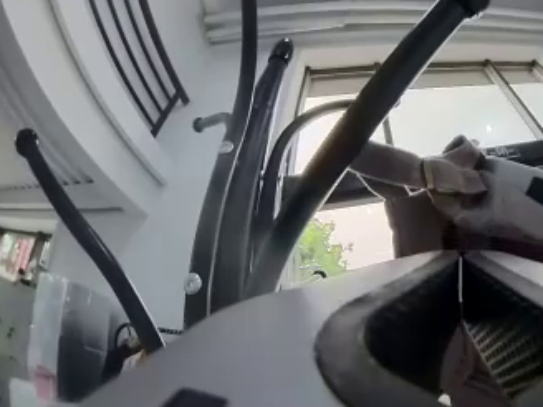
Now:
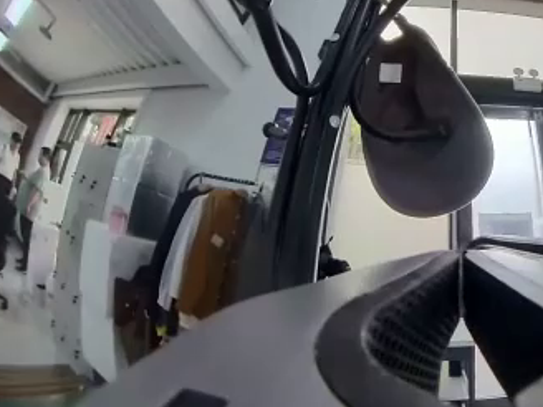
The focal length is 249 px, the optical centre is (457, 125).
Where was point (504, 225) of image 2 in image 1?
hidden
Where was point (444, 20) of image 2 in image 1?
hidden
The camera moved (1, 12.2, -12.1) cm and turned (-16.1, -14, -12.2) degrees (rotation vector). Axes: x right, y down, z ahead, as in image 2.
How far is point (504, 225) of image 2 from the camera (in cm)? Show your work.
In image 1: hidden, so can't triangulate
Depth by eye ~ 181.2 cm
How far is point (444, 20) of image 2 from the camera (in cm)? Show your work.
In image 1: hidden, so can't triangulate
Depth by eye ~ 281.1 cm
